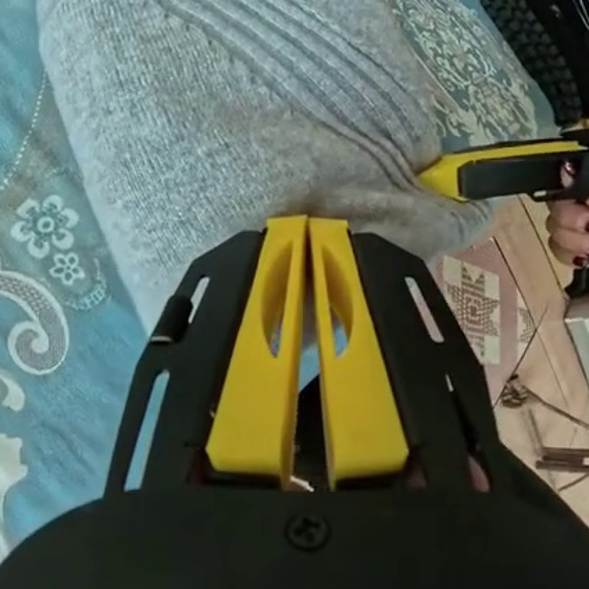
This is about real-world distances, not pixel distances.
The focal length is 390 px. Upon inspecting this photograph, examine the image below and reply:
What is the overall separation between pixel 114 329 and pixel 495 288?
1196 mm

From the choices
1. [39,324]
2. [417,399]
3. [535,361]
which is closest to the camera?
[417,399]

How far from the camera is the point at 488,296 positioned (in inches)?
43.78

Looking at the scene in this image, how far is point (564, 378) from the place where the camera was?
4.356ft

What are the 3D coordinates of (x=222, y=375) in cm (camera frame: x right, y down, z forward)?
(-1.5, 1.7, 8.0)

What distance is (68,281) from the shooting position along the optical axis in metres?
0.179

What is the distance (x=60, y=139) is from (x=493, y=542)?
24.4 centimetres

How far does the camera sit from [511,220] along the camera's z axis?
4.139 feet

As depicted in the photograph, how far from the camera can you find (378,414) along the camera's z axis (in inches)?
2.85

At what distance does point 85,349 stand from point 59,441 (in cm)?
4.7

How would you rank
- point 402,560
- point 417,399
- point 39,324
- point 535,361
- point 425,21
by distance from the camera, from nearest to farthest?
point 402,560 → point 417,399 → point 39,324 → point 425,21 → point 535,361

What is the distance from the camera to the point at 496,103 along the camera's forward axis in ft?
1.362

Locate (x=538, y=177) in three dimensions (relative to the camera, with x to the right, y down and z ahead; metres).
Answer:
(0.147, -0.066, 0.198)

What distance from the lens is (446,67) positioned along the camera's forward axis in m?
0.377

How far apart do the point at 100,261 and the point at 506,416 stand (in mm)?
1271

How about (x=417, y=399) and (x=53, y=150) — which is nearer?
(x=417, y=399)

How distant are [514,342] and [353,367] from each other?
4.243 feet

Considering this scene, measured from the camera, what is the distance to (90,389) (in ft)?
0.577

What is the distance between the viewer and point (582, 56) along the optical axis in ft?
1.493

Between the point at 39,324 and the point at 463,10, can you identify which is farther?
the point at 463,10

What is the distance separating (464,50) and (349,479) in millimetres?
532

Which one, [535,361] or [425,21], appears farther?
[535,361]

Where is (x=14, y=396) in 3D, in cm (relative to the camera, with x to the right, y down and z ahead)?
(-13.3, 5.3, 15.8)
